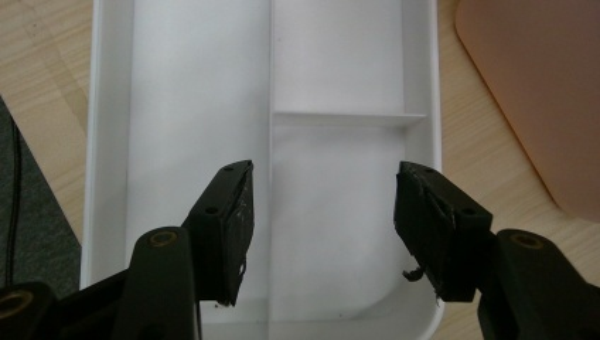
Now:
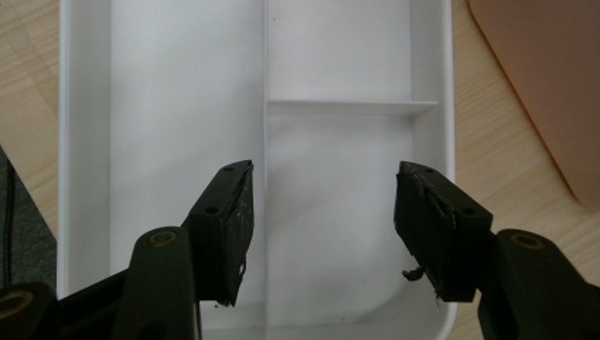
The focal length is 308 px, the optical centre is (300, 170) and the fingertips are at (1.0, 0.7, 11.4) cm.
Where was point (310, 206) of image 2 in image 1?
[311, 207]
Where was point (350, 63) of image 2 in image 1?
[347, 78]
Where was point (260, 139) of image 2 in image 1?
[266, 145]
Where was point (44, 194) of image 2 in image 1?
[67, 195]
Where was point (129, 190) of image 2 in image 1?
[144, 189]
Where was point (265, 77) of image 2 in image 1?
[271, 90]
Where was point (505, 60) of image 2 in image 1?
[489, 77]
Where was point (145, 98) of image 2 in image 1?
[161, 107]
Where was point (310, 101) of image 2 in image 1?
[312, 112]
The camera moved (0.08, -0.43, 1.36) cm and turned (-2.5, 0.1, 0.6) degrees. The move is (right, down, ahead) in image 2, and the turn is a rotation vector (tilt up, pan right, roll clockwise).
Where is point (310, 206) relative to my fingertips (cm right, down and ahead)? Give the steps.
In image 1: (311, 207)
Lens distortion: small, but the point shifts too little to triangulate reliably
Estimated depth ≈ 15.2 cm
Right of the camera = (x - centre x) × depth / focal length = (310 - 300) × 15.2 / 308 = 0.5 cm
Down from the camera = (y - centre y) × depth / focal length = (206 - 170) × 15.2 / 308 = 1.8 cm
Offset = (right, down, depth) - fingertips = (0.5, 1.8, 15.2) - (1.0, 0.7, 11.4) = (-0.5, 1.1, 3.8) cm
Would closing now pinch that exact spot? no
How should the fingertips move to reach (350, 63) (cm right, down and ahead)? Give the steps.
In image 1: (347, 78)
Lens distortion: small
With the camera's turn undone = (347, 78) rotated by (2.5, -0.1, -0.6) degrees = (346, 63)
Shift in x = 346 - 350 = -4 px, too small to triangulate
Estimated depth ≈ 15.5 cm
Right of the camera = (x - centre x) × depth / focal length = (350 - 300) × 15.5 / 308 = 2.5 cm
Down from the camera = (y - centre y) × depth / focal length = (63 - 170) × 15.5 / 308 = -5.4 cm
Offset = (right, down, depth) - fingertips = (2.5, -5.4, 15.5) - (1.0, 0.7, 11.4) = (1.5, -6.1, 4.1) cm
Would closing now pinch that exact spot? no
